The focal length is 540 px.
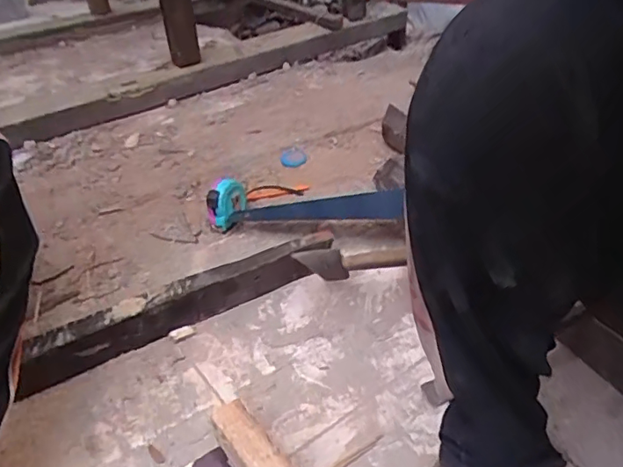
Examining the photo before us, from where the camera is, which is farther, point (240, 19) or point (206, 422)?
point (240, 19)

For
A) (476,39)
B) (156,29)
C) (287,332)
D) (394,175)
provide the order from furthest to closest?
(156,29) > (394,175) > (287,332) > (476,39)

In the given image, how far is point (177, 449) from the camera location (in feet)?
1.956

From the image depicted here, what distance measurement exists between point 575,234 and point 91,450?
555 mm

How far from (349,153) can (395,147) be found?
9.5 centimetres

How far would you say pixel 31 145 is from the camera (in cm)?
116.6

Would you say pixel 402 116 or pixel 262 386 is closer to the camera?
pixel 262 386

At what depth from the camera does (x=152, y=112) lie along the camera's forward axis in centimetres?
133.1

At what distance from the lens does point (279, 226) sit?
2.970 ft

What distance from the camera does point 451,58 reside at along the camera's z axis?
28.5 centimetres

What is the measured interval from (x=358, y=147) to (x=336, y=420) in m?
0.645

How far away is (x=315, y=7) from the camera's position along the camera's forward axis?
212.6 cm

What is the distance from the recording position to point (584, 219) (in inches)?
12.36

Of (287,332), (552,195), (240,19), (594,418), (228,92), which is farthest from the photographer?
(240,19)

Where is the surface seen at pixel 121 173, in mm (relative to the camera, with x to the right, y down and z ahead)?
(-384, -122, 1100)

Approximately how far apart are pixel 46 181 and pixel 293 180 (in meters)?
0.499

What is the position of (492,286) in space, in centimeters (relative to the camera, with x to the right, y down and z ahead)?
(11.6, 3.4, 34.8)

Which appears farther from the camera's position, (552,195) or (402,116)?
(402,116)

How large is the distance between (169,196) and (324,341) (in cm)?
47.0

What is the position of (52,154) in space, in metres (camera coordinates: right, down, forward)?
(-0.572, -0.175, 1.200)

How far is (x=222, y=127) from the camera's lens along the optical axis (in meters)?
1.239

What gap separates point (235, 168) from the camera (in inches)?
42.90

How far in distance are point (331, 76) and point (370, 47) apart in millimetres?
452
